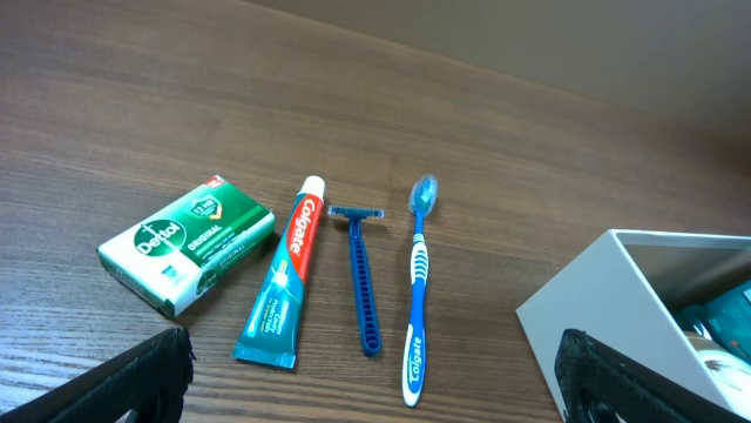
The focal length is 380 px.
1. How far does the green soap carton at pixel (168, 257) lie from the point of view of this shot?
21.3 centimetres.
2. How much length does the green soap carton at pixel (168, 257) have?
8.6 centimetres.
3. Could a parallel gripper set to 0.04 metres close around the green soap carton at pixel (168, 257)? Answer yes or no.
No.
